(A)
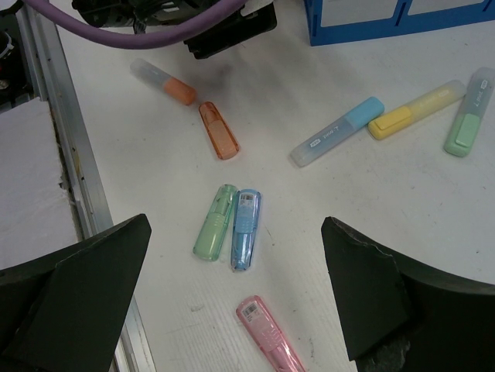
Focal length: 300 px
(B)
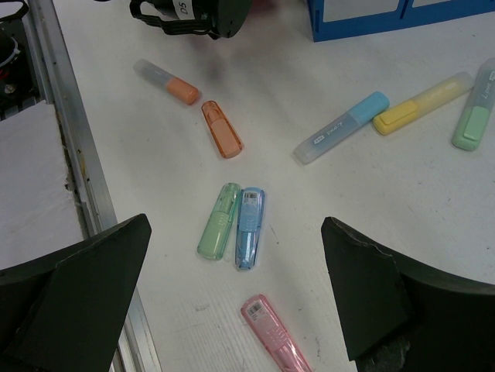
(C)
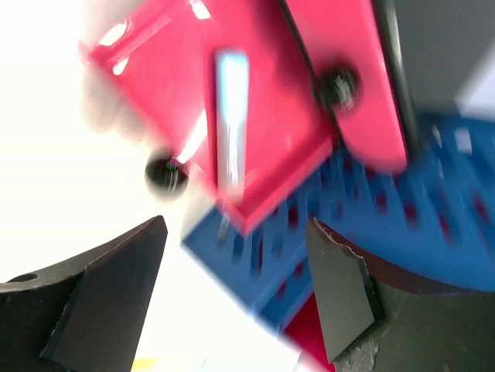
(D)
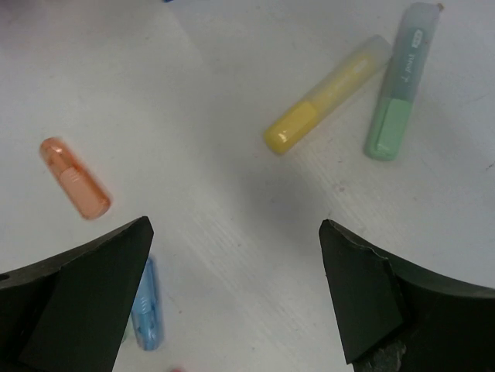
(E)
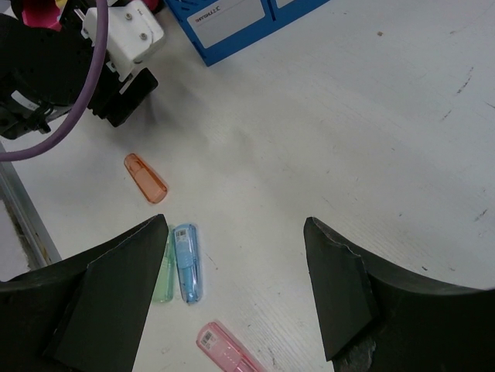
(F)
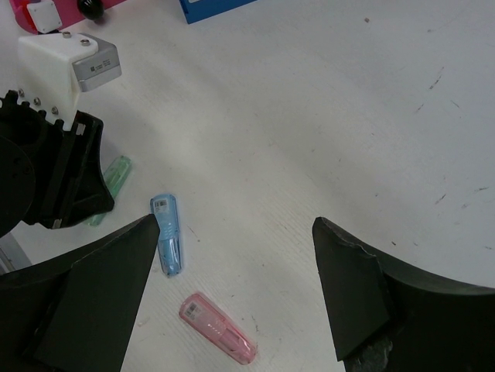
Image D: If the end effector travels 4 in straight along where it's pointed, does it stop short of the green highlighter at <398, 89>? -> yes
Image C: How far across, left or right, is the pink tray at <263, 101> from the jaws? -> right: 0.7 in
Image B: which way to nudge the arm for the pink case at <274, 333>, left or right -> right
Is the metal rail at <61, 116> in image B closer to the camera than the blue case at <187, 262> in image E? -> no
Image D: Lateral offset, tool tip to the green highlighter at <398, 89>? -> right: 4.7 in
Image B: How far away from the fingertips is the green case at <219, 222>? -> 6.7 in
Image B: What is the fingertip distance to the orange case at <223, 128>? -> 9.1 in
